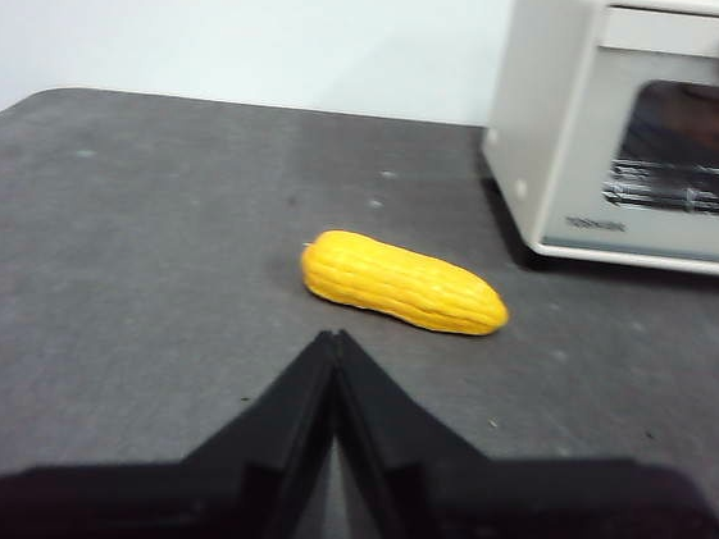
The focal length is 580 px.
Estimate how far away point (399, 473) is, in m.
0.064
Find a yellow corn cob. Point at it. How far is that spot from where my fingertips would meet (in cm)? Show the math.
Where the fingertips would meet: at (337, 372), depth: about 12.3 cm
Yellow corn cob: at (350, 269), depth: about 37.2 cm
Ahead = object depth - fingertip depth = 37.2 - 12.3 = 24.9 cm
Right of the fingertips: about 1.0 cm
Down from the fingertips: about -0.6 cm
Straight-line distance = sqrt(ahead^2 + right^2 + down^2) = sqrt(24.9^2 + 1.0^2 + (-0.6)^2) = 24.9 cm
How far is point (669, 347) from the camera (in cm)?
38.2
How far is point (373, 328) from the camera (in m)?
0.373
